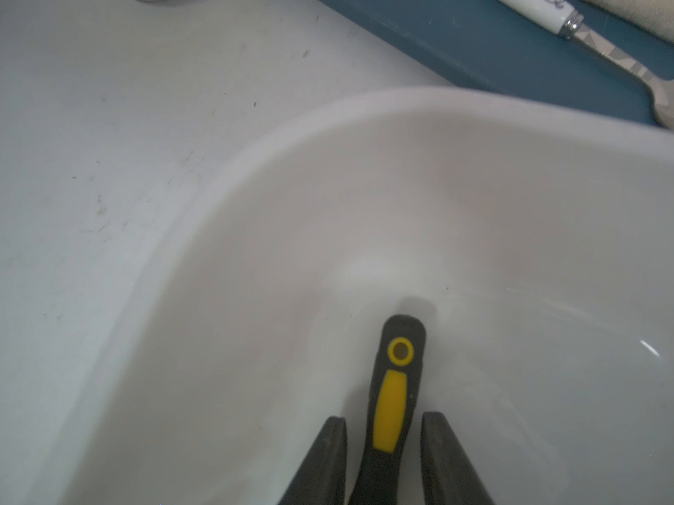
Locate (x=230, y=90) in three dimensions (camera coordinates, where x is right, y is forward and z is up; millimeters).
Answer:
(-53, 151, 76)

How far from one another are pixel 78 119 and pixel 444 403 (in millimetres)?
215

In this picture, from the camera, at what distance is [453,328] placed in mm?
103

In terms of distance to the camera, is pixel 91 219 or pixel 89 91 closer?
pixel 91 219

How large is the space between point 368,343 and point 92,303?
0.122 metres

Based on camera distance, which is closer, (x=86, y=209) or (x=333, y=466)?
(x=333, y=466)

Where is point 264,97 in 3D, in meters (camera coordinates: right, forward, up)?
(-0.035, 0.146, 0.071)

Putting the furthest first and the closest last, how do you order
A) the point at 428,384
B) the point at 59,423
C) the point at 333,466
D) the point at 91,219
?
the point at 91,219 > the point at 59,423 > the point at 428,384 > the point at 333,466

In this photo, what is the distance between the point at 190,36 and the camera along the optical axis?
0.165 meters

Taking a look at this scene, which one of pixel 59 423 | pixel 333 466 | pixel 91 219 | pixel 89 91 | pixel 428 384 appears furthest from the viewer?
pixel 89 91

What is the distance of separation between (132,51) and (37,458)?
7.21 inches

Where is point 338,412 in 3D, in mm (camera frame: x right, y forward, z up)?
(1, 104, -56)

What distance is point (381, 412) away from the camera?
8.9 cm

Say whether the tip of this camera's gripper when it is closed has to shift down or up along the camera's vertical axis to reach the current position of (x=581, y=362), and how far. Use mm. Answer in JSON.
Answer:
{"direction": "up", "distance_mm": 18}

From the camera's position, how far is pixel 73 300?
5.30 inches

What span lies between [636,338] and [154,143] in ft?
0.714

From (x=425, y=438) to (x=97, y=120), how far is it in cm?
20.2

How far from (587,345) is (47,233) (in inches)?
9.20

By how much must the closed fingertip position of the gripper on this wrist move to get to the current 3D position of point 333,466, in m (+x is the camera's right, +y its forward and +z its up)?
(-0.014, -0.019, 0.001)

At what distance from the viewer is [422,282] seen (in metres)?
0.109

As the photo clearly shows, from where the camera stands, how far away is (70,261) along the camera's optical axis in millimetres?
140

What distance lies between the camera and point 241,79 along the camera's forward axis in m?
0.152

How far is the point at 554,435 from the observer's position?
0.289 feet

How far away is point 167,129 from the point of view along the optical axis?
150 millimetres

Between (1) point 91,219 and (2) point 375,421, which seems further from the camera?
(1) point 91,219

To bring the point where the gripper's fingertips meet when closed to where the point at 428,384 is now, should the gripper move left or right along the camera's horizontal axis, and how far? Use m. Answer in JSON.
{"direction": "right", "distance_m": 0.021}

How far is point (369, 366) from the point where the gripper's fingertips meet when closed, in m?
0.020
